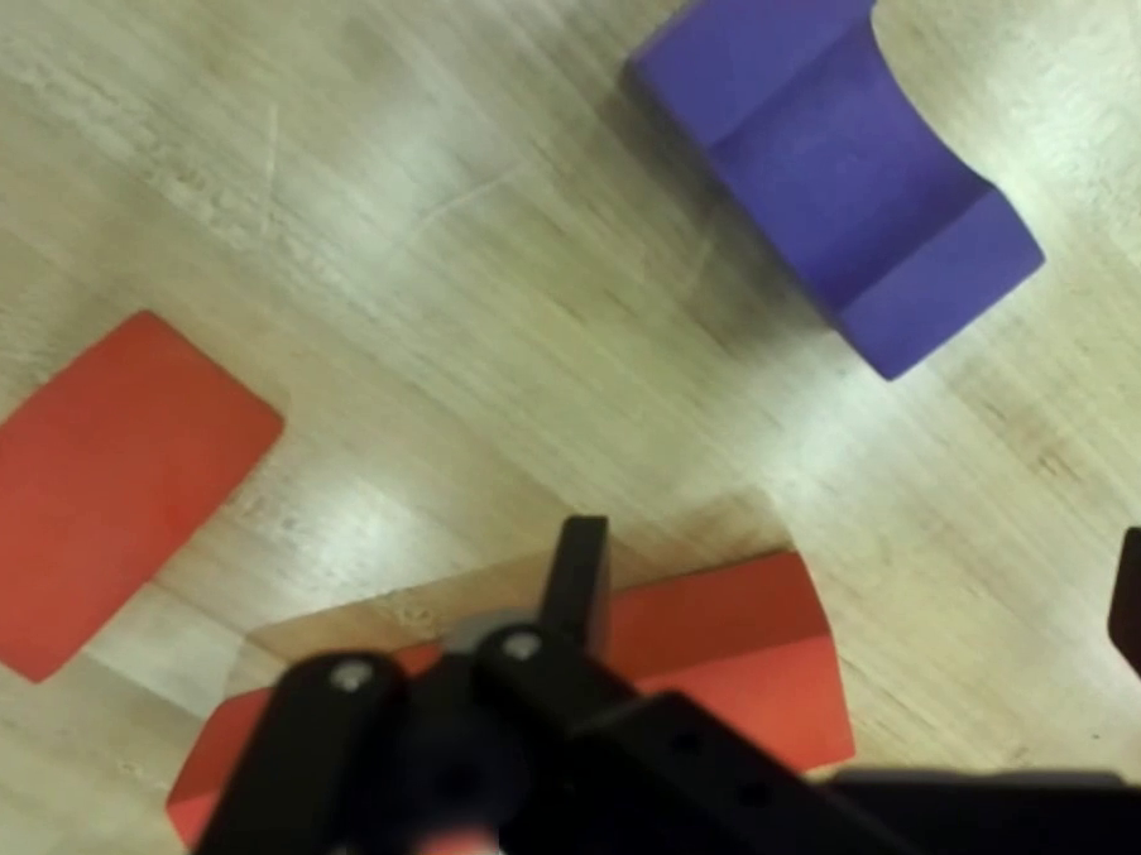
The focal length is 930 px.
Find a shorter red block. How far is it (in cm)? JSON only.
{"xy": [82, 505], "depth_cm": 17.3}
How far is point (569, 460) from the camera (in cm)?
21.7
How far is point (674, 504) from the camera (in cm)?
22.4
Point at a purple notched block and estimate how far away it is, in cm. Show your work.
Location: (847, 178)
Edge pixels: (755, 225), (907, 101)
Span in pixels = √((907 - 755)² + (225 - 101)²) = 196 px
Physical span ≈ 3.7 cm
Depth = focal length · physical span / span in pixels = 930 · 3.7 / 196 = 17.6 cm
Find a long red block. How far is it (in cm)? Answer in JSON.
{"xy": [760, 683], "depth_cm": 19.8}
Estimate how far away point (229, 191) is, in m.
0.186
